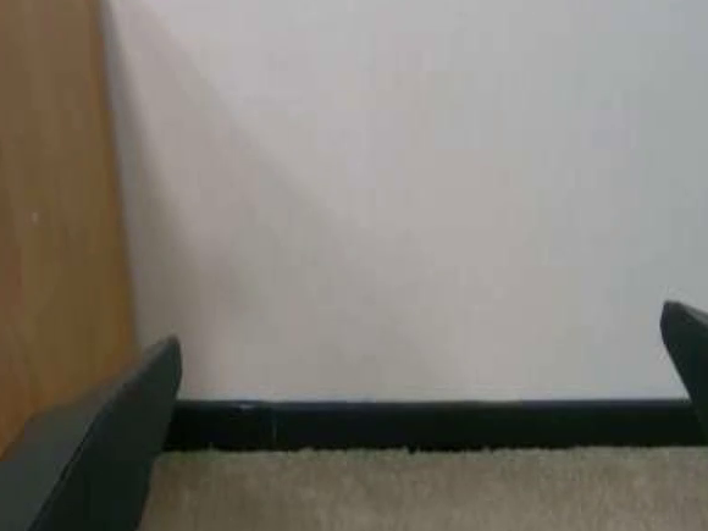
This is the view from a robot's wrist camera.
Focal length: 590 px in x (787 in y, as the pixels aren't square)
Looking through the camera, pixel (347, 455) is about 749 millimetres away.
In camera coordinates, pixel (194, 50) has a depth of 621 millimetres.
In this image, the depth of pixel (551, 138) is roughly 646 millimetres.
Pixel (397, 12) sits 610 millimetres from the camera.
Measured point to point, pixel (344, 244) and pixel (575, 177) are 267 millimetres apart.
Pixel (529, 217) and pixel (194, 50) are 389 millimetres apart.
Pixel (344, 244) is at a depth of 683 millimetres.
